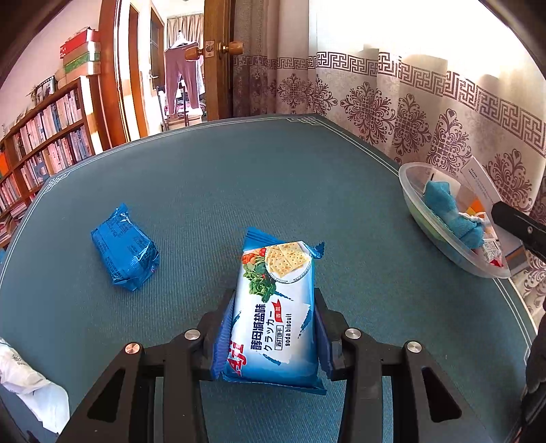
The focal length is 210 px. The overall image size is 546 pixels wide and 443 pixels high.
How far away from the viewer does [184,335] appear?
76 millimetres

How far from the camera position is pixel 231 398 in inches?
3.79

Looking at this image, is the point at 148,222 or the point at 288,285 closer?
the point at 288,285

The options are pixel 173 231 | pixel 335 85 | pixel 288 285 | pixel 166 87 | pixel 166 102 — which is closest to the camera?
pixel 288 285

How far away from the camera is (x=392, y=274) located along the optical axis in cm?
16.3

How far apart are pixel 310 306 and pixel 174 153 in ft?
1.070

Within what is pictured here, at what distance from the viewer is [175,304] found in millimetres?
136

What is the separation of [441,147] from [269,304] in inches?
14.37

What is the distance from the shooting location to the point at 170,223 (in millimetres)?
193

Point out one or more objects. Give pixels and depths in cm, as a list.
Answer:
- cracker pack (273, 306): 10.1 cm
- table (238, 190): 23.2 cm

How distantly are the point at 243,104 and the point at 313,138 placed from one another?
59.7cm

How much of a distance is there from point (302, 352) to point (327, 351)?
2.0 centimetres

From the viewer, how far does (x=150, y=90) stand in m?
1.807

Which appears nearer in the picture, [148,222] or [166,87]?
[148,222]

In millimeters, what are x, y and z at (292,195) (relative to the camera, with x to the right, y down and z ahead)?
(20, -49, 230)

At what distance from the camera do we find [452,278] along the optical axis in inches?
6.21

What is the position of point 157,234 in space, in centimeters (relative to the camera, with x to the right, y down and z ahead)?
(-11.4, -0.5, 18.1)

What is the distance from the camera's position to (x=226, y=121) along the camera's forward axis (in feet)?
1.356
